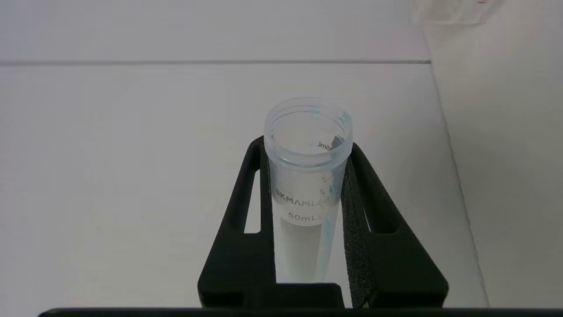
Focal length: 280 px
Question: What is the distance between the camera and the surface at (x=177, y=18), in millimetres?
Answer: 397

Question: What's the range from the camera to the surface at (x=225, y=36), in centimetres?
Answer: 39.2

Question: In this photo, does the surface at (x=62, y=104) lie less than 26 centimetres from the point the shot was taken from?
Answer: No.

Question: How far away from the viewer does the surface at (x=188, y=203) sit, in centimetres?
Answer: 32.8

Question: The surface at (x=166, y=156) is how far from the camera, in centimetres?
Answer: 34.4

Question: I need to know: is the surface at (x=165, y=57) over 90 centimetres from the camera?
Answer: No.

